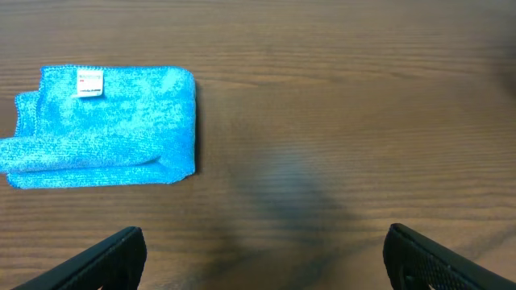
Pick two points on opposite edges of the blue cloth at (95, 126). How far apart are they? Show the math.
True size ≈ 16.2 cm
Opposite edges: (17, 126), (193, 126)
Size in the image = 193 − 17 = 176 px
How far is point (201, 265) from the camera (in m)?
0.190
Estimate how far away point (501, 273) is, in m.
0.188
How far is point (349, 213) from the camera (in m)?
0.214
